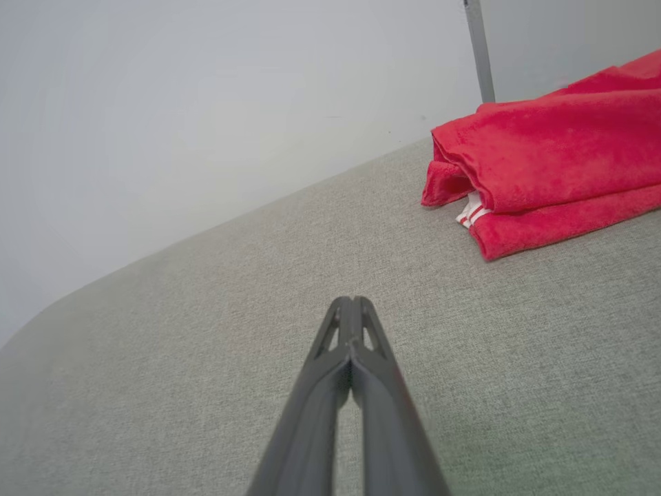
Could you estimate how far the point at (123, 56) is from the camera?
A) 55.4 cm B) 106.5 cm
A
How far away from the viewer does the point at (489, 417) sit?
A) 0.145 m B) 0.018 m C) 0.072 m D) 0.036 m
A
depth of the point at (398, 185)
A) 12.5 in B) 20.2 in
A
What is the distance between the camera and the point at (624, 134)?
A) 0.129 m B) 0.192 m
B
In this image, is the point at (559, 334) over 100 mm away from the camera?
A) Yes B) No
A
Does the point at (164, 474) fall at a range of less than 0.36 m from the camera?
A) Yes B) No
A
